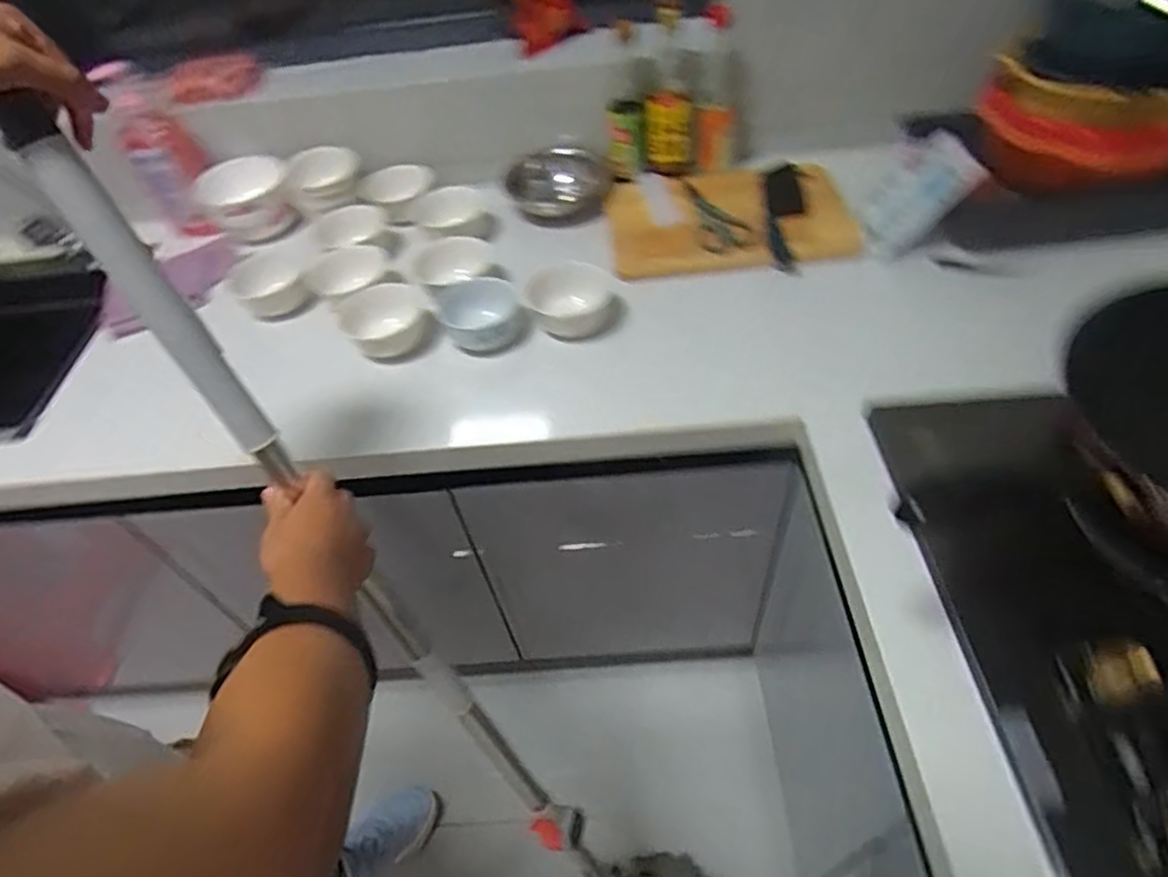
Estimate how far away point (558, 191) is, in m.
1.022
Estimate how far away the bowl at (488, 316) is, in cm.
87.3
